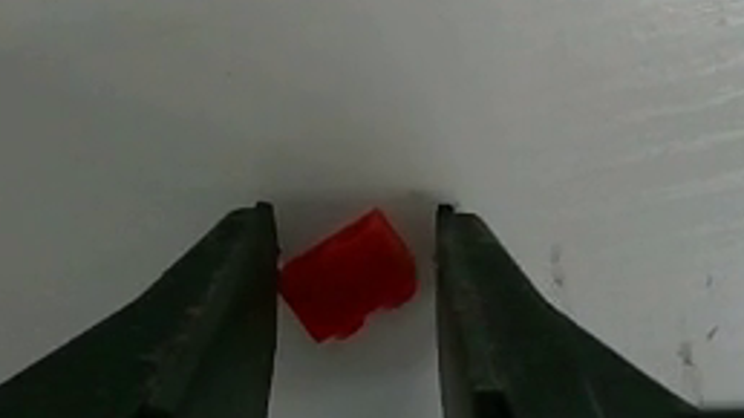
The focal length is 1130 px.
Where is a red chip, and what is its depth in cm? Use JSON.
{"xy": [356, 275], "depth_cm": 14.8}
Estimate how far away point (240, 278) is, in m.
0.118
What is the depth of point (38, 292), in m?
0.153
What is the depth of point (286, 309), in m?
0.154
